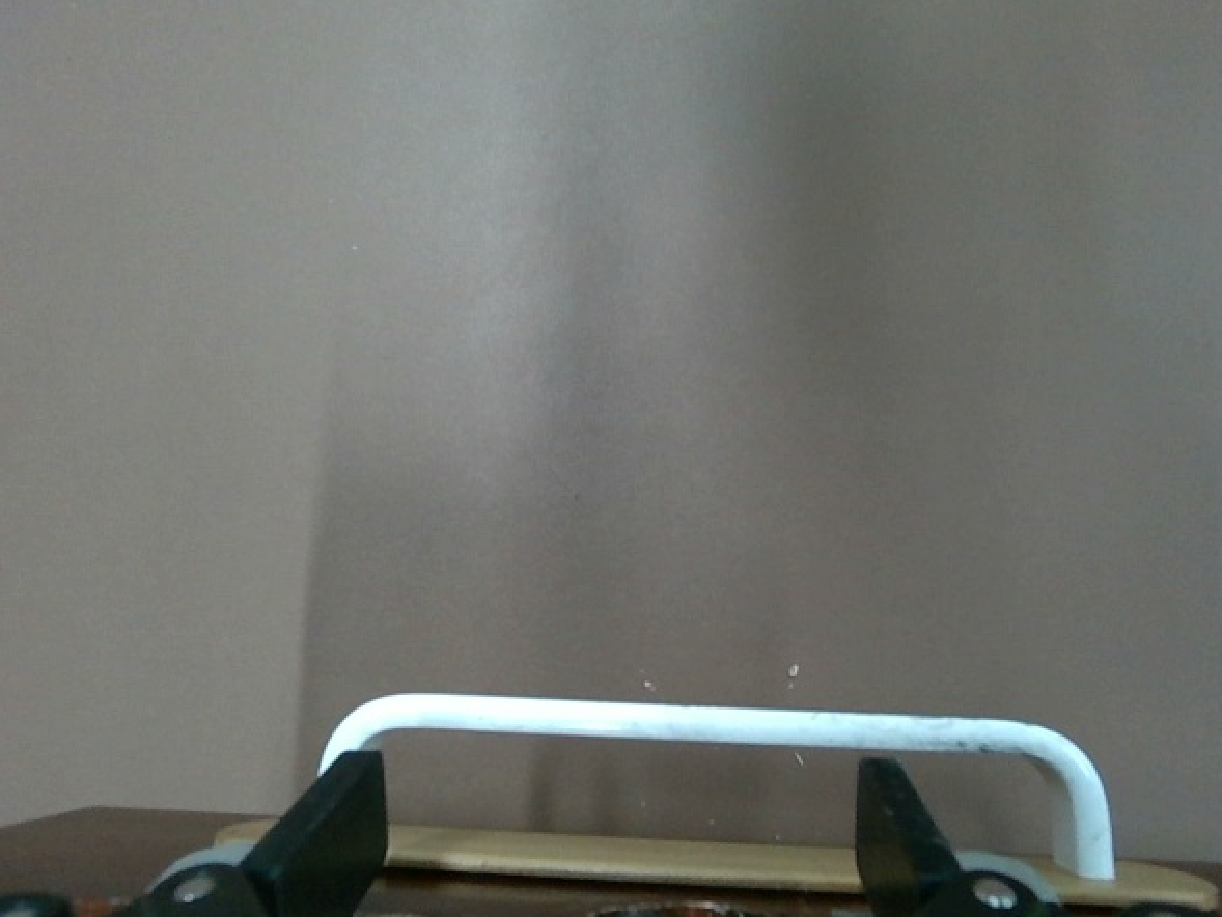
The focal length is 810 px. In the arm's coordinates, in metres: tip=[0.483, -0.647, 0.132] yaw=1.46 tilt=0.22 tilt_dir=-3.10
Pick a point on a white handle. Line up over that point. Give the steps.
White handle: pixel (706, 720)
Going straight down, the gripper lands at: (657, 709)
Gap right in the image ≈ 0.018 m
Gap up in the image ≈ 0.010 m
Image right, in the arm's axes = (cos(yaw), sin(yaw)) = (cos(1.46), sin(1.46)) = (0.111, 0.994)
Image up, in the arm's axes = (-sin(yaw), cos(yaw)) = (-0.994, 0.111)
Move = gap right × image right + gap up × image up = 0.018 × (0.111, 0.994) + 0.010 × (-0.994, 0.111) = (-0.008, 0.019) m
Goal = tip + move = (0.483, -0.647) + (-0.008, 0.019) = (0.475, -0.628) m
Distance to move = √((-0.008)² + 0.019²) = 0.021 m
Lined up before the move (within 0.02 m)? 0.021 ≥ 0.02, so no
